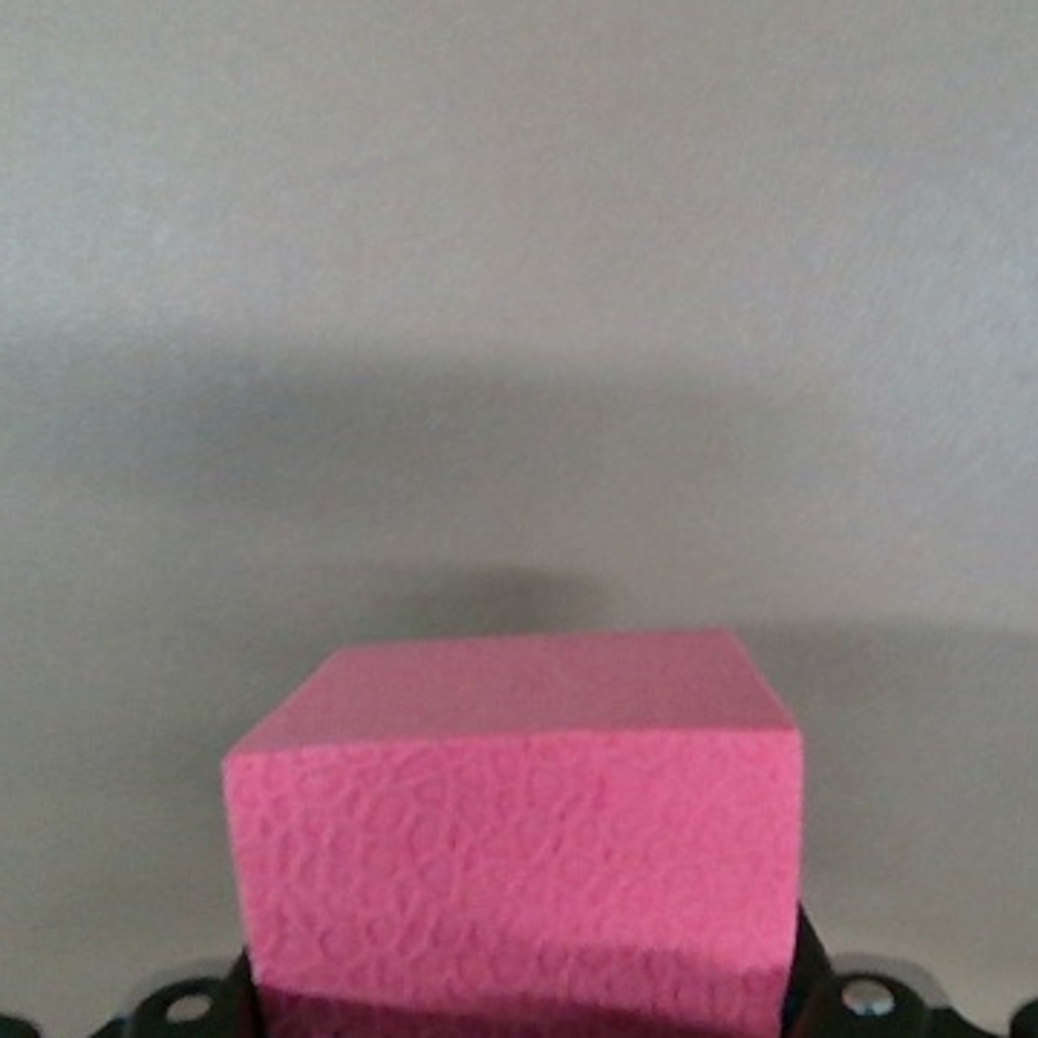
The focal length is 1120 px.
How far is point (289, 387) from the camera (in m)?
0.24
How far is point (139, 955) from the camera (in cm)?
25.6
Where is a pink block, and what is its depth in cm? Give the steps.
Position in the image: (517, 846)
Endpoints: (243, 901), (794, 901)
Span in pixels = 794 − 243 = 551 px
True span ≈ 5.7 cm
Distance = focal length × true span ÷ span in pixels = 1120 × 5.7 ÷ 551 = 11.6 cm
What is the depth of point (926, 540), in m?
0.23
